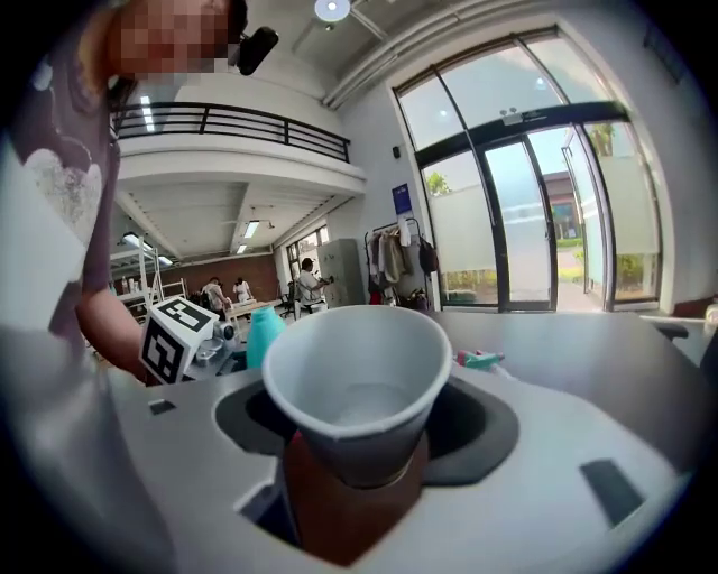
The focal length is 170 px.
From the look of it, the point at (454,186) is 2.18 meters from the camera.
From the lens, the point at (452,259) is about 2.46 meters away.
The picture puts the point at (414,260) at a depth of 2.55 meters.
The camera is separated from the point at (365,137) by 2.74 meters.
